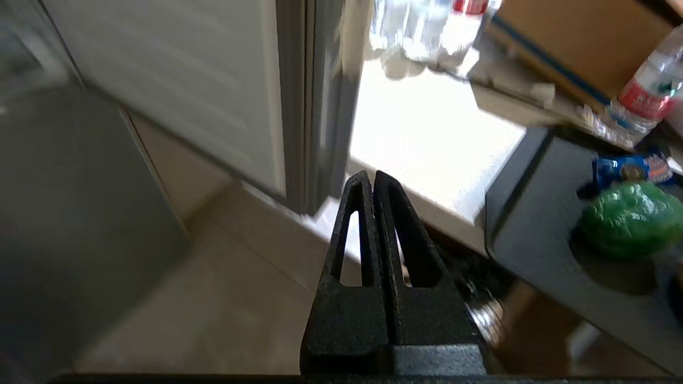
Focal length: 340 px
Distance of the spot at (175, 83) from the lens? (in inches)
14.8 inches.

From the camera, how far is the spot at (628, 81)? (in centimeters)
52.0 centimeters.

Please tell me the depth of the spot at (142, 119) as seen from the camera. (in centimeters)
49.1 centimeters.

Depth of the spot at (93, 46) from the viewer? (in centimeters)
42.0 centimeters.

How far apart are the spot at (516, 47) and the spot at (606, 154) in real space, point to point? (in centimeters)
23.0 centimeters.

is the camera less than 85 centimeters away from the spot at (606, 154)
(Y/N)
Y.

